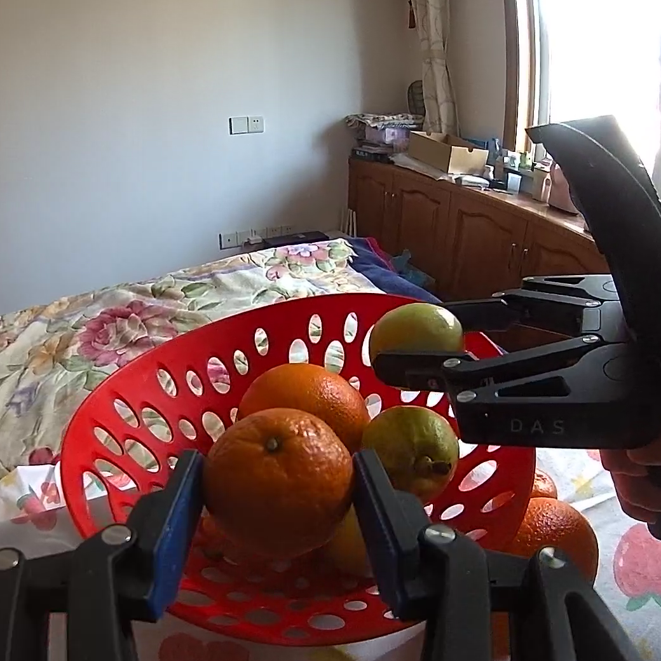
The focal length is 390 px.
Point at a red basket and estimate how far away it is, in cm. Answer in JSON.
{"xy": [173, 398], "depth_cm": 24.9}
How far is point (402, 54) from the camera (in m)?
1.631
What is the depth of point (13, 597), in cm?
5.1
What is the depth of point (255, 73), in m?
1.482
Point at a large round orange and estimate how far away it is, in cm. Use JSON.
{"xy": [278, 470], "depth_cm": 9.8}
